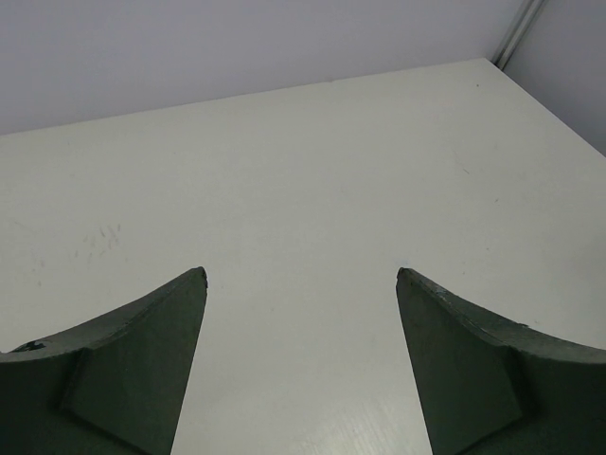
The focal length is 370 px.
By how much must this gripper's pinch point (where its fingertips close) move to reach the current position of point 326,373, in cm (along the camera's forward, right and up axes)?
(24.1, 2.4, -13.0)

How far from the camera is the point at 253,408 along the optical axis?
1.191 feet

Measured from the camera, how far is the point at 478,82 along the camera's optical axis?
2.503 feet

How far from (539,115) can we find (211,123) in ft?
2.051

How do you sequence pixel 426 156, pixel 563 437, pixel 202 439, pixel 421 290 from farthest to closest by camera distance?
pixel 426 156, pixel 202 439, pixel 421 290, pixel 563 437

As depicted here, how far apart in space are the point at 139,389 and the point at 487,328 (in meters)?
0.085

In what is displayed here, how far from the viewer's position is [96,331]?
0.276ft

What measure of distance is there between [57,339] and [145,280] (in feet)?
1.226

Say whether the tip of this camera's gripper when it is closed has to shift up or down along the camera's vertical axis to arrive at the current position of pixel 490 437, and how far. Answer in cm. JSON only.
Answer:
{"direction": "down", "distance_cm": 2.5}

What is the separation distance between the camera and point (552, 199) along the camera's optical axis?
586 mm

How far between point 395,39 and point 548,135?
0.338 m

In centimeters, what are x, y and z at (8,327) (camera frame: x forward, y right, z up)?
(37.9, -30.6, -9.7)

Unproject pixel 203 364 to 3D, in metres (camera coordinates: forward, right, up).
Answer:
(0.381, -0.105, -0.135)

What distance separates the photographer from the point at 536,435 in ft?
0.209

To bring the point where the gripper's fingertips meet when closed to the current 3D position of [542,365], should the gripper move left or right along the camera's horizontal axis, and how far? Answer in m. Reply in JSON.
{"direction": "right", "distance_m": 0.039}

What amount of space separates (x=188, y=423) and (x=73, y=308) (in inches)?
7.05

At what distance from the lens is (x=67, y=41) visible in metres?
0.469

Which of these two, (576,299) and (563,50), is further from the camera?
(563,50)

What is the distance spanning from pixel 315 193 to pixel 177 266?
214 millimetres

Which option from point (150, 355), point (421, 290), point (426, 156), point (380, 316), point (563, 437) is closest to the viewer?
point (563, 437)

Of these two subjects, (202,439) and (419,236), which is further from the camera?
(419,236)

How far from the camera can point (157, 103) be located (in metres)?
0.590

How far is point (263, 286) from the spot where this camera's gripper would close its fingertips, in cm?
29.8

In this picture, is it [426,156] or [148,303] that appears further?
[426,156]

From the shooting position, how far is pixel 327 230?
499 millimetres

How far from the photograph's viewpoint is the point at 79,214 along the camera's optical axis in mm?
468

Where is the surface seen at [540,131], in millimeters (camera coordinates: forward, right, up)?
(690, 441, 192)
